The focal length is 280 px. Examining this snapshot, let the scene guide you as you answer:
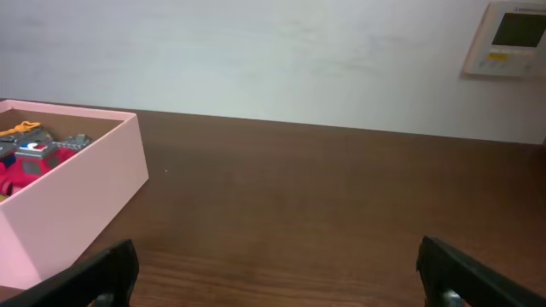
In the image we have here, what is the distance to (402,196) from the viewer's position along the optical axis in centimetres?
41.1

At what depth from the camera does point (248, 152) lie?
498 millimetres

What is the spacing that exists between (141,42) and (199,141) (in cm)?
25.3

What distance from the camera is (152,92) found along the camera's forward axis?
62.6 cm

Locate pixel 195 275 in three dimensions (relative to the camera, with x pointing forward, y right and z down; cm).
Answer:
(27.8, -7.5, 12.5)

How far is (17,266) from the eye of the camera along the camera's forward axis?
0.234 m

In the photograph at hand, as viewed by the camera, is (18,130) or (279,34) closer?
(18,130)

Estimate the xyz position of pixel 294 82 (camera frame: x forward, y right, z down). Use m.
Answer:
(0.582, 0.051, -0.148)

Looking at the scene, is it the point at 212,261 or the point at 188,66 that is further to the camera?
the point at 188,66

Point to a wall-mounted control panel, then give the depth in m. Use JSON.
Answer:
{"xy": [510, 38], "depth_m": 0.490}

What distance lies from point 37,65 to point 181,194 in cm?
52.5

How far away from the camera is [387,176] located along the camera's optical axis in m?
0.454

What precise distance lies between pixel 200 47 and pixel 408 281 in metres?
0.533

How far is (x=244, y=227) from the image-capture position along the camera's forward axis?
339mm

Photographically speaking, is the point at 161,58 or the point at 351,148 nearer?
the point at 351,148

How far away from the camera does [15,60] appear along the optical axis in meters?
0.612

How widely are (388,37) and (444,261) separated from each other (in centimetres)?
53.1

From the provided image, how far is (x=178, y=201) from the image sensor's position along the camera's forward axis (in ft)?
1.225
